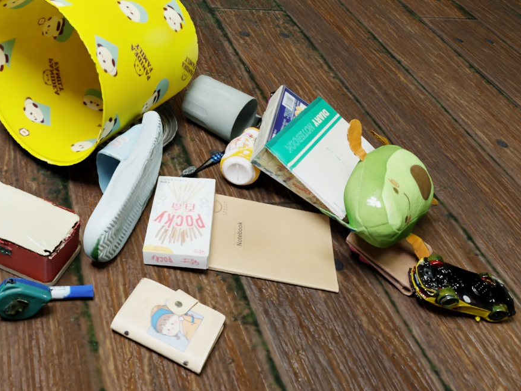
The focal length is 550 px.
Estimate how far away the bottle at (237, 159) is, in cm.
86.5
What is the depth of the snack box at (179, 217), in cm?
75.5
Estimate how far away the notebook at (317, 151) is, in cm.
82.9
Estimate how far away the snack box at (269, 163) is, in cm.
86.2
